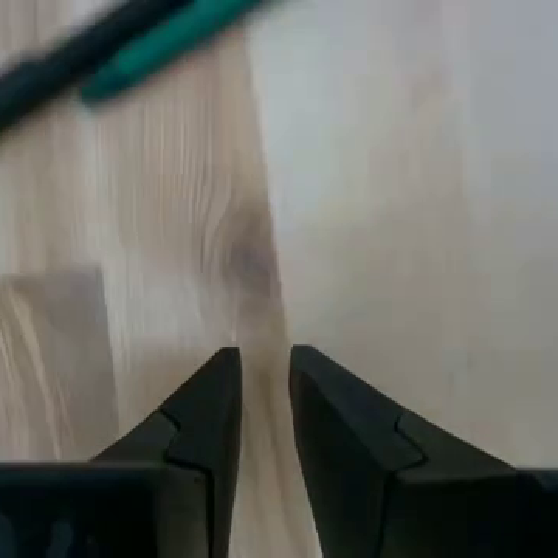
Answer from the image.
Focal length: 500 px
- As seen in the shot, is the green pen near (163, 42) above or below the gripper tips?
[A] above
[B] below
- [A] above
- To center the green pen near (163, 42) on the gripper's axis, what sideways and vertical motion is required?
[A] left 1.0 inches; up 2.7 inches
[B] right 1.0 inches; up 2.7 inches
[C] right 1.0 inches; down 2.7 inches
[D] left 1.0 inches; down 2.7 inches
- [A] left 1.0 inches; up 2.7 inches
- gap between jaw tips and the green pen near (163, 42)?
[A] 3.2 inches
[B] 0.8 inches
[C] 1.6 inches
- [A] 3.2 inches
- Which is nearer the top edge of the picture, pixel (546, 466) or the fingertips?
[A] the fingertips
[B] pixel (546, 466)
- [A] the fingertips
